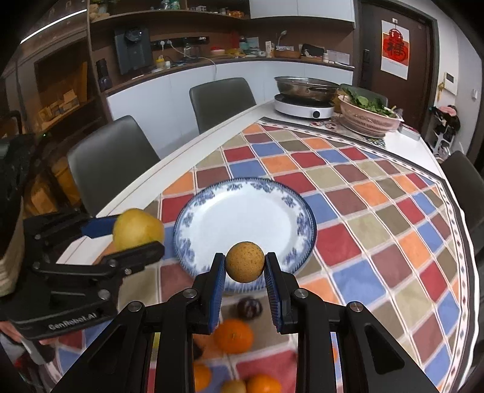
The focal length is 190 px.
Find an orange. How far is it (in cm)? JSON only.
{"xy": [232, 336], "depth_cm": 15.3}
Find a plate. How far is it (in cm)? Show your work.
Location: (263, 212)
Edges: (174, 228), (316, 223)
Size in the image = sqrt((316 - 174)^2 + (228 - 223)^2) = 142 px
Actual size: about 21.8 cm
Depth = focal length * actual size / size in the image = 190 * 21.8 / 142 = 29.2 cm
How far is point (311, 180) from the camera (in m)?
0.360
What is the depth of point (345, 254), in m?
0.239
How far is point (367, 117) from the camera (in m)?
0.446
